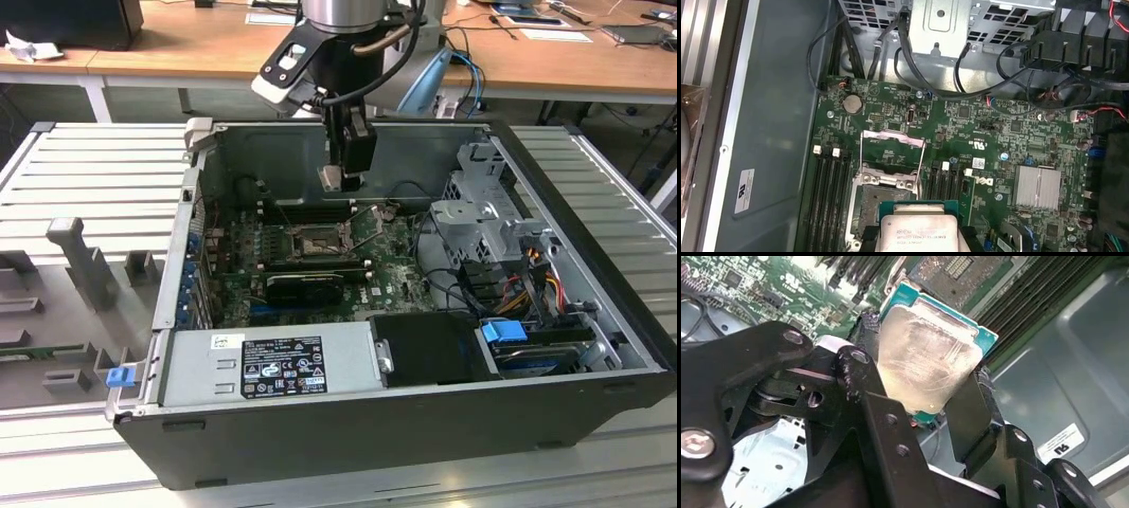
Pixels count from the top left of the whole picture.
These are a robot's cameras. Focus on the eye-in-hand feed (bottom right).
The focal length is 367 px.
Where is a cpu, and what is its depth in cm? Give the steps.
Location: (925, 362)
Opposite edges: (880, 315), (962, 381)
Size in the image = √((962 − 880)² + (381 − 315)²) = 105 px
True size ≈ 4.4 cm
Depth = focal length × true size / size in the image = 367 × 4.4 / 105 = 15.4 cm
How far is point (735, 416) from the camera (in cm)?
8.8
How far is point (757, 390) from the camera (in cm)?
9.8
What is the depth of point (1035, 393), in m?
0.271
